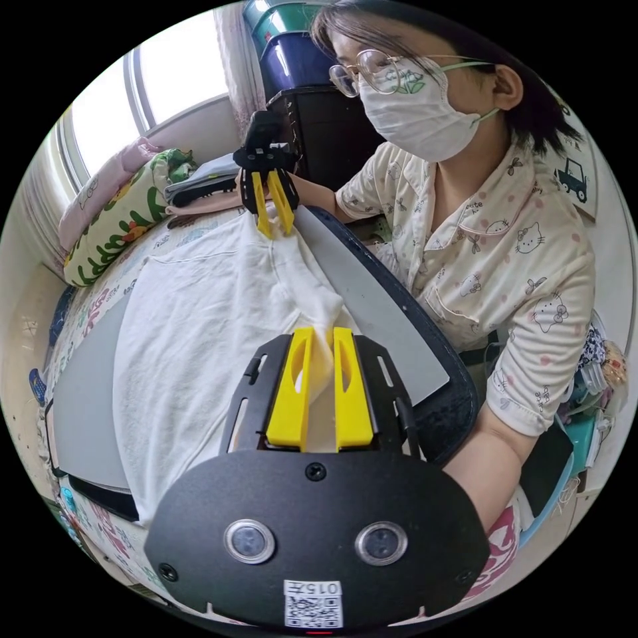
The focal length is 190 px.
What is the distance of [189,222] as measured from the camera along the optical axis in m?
0.667

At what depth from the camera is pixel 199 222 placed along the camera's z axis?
2.122ft

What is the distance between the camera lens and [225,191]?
2.050 ft

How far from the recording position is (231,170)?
0.565 metres

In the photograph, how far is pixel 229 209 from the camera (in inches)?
25.62

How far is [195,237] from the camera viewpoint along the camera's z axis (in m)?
0.574
